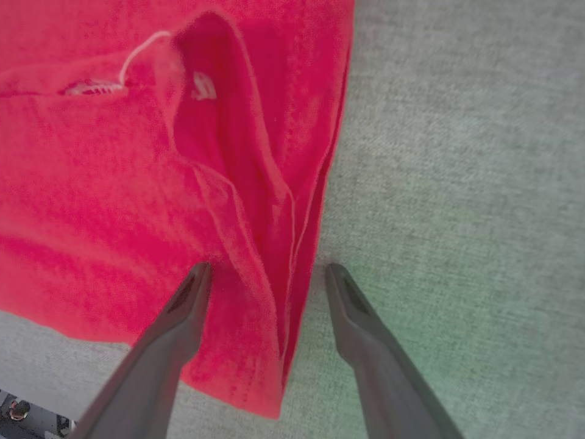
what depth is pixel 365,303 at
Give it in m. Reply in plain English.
Close to 0.082 m.

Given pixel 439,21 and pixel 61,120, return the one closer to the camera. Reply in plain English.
pixel 439,21

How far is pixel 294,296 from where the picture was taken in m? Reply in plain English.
That's 0.096 m.

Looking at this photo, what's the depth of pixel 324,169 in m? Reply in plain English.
About 0.087 m from the camera.

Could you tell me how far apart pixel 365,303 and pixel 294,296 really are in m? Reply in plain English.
Best guess: 0.024 m.

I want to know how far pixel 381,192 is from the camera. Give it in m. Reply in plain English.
0.088 m from the camera.

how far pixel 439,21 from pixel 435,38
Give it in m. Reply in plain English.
0.004 m or so.

